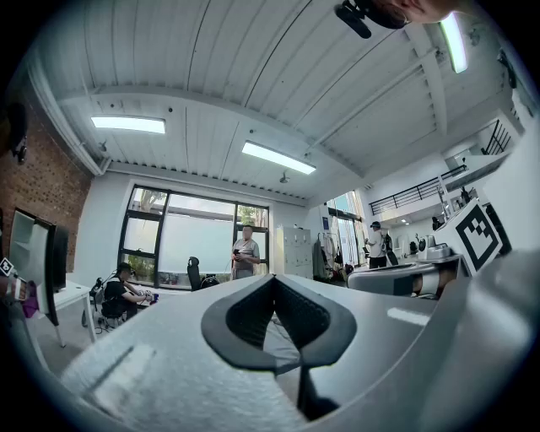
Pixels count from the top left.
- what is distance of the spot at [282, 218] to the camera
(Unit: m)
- The z-distance from the camera to the spot at [282, 218] is 3.41 m.
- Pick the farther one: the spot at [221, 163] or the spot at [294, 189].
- Of the spot at [221, 163] and the spot at [294, 189], the one farther from the camera is the spot at [294, 189].
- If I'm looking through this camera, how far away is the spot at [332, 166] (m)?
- The spot at [332, 166] has a depth from the camera of 2.31 m.
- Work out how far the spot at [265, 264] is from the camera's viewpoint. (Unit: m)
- The camera sees the spot at [265, 264] at a depth of 3.16 m.
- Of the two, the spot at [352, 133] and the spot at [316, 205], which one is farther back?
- Of the pair the spot at [352, 133] and the spot at [316, 205], the one farther out is the spot at [316, 205].
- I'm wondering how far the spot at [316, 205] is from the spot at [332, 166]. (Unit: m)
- Measured point to point, the spot at [332, 166] and the spot at [316, 205] are 1.46 m apart.
